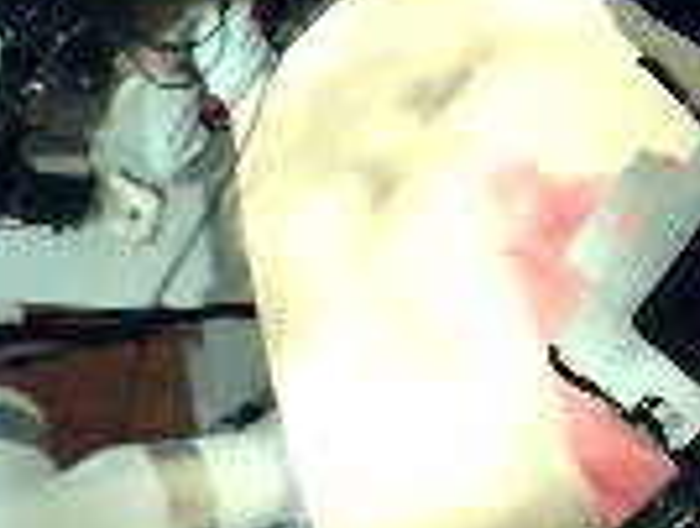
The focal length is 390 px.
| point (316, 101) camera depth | 15.4 in |
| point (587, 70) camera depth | 8.1 in |
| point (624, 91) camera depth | 7.4 in |
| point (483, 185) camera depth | 9.5 in |
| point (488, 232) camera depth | 9.2 in |
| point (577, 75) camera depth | 8.3 in |
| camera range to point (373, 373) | 10.9 in |
